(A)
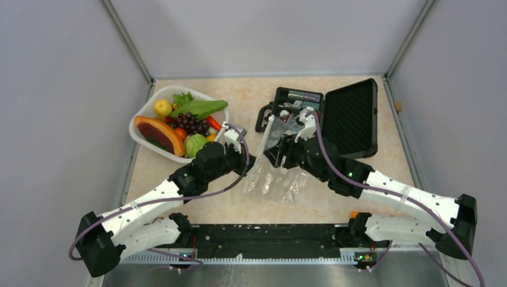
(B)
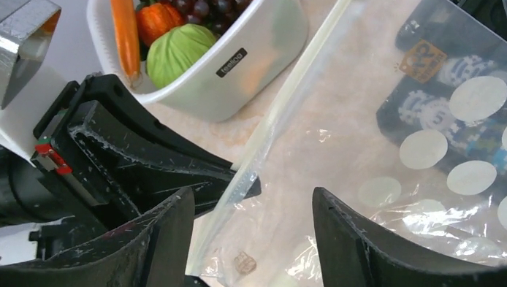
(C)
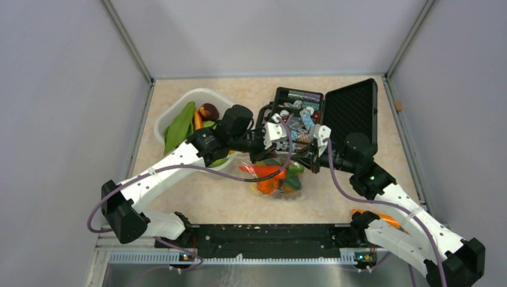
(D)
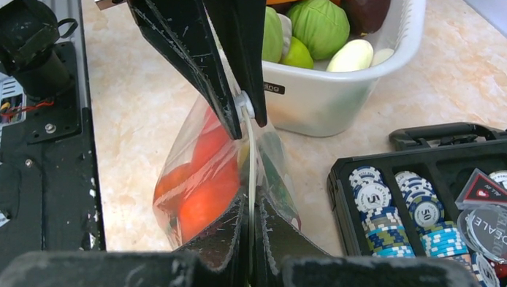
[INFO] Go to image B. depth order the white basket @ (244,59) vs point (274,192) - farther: the white basket @ (244,59)
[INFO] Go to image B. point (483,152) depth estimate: 26.0 centimeters
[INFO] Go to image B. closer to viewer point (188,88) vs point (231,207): point (231,207)
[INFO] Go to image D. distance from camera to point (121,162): 42.4 centimeters
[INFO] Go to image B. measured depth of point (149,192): 20.2 centimeters
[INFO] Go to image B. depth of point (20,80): 14.3 centimeters
